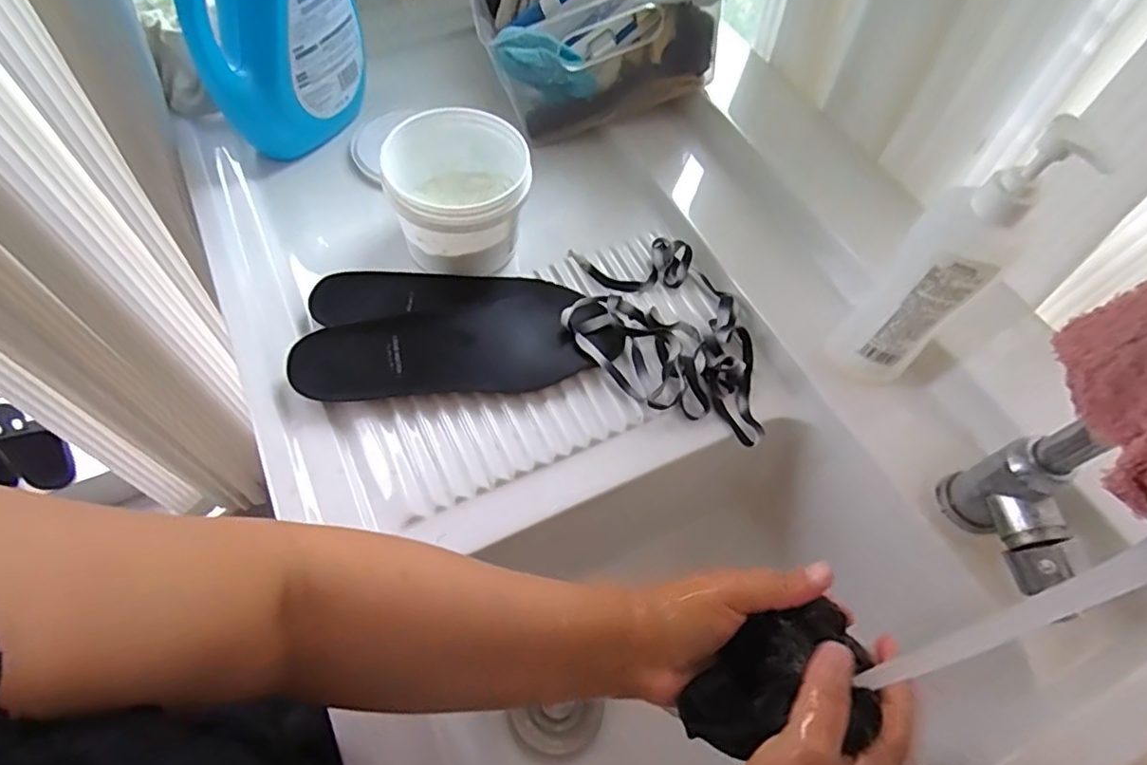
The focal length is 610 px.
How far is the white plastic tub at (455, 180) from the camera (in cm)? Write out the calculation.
Opposite edges: (458, 107), (458, 275)
Actual span ≈ 15.4 cm
Span in pixels = 275 − 107 = 168 px
Depth = focal length × actual span ÷ span in pixels = 610 × 15.4 ÷ 168 = 55.9 cm
